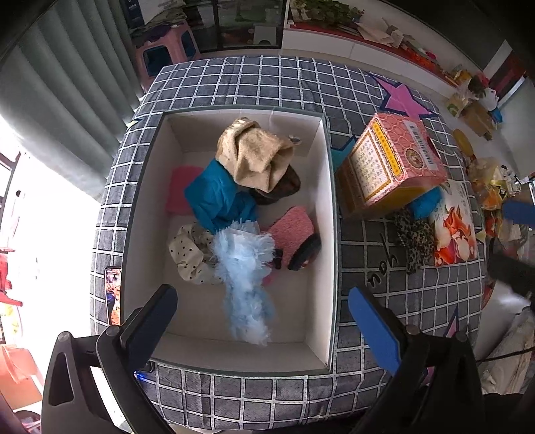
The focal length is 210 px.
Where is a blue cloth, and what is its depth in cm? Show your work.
Pixel: (214, 198)
Edge pixels: (199, 223), (237, 187)
Size in pixels = sqrt((237 - 199)**2 + (223 - 187)**2) = 52 px
Real size ~ 5.7 cm
Depth = focal length * real size / size in pixels = 210 * 5.7 / 52 = 23.0 cm
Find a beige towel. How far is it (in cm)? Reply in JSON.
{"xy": [257, 157], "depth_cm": 18.9}
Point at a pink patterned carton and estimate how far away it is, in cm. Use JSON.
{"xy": [391, 166], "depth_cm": 16.1}
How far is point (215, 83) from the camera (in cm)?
34.3
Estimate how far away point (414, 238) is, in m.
0.252
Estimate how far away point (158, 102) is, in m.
0.328
